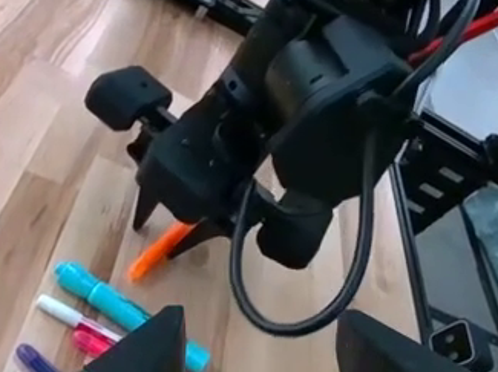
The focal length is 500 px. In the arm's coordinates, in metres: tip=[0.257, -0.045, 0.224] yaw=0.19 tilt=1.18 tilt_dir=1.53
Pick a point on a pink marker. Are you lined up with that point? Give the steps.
Pink marker: at (92, 336)
Going straight down, the gripper lands: below the picture
Offset right in the picture ≈ 0.001 m
Offset up in the picture ≈ 0.123 m
Picture right, in the arm's axes = (cos(yaw), sin(yaw)) = (cos(0.19), sin(0.19)) = (0.982, 0.189)
Picture up, in the arm's axes = (-sin(yaw), cos(yaw)) = (-0.189, 0.982)
Move = offset right × picture right + offset up × picture up = 0.001 × (0.982, 0.189) + 0.123 × (-0.189, 0.982) = (-0.022, 0.121) m
New position = tip + move = (0.257, -0.045) + (-0.022, 0.121) = (0.235, 0.076) m
Length of the move = √((-0.022)² + 0.121²) = 0.123 m
Lined up (within 0.02 m)? 0.123 ≥ 0.02, so no
